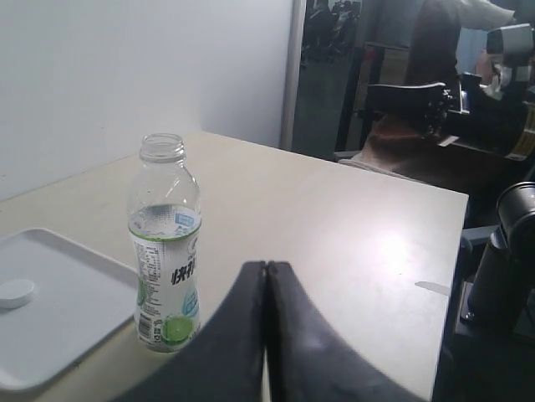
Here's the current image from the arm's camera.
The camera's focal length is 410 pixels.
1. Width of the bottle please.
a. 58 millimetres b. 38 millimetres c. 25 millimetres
a.
